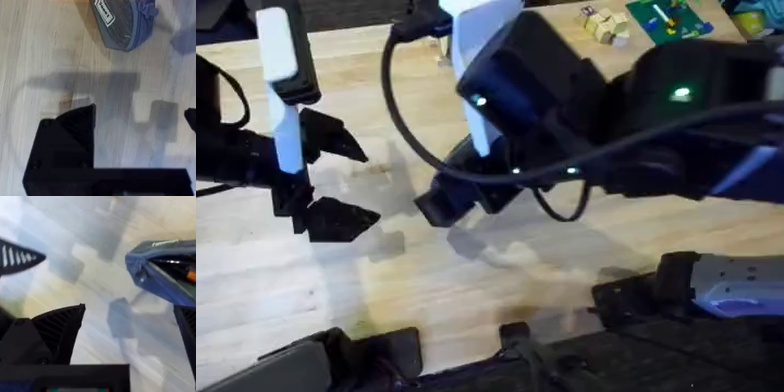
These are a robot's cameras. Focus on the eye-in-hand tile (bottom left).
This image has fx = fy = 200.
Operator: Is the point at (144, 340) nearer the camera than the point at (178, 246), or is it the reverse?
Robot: The point at (178, 246).
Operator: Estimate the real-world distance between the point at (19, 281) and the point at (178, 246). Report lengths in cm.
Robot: 30.9 centimeters.
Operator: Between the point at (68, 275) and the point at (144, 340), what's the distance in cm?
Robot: 17.9 centimeters.
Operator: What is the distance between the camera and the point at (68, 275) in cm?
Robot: 37.6 centimeters.
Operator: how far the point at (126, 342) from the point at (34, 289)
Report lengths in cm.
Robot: 20.2 centimeters.
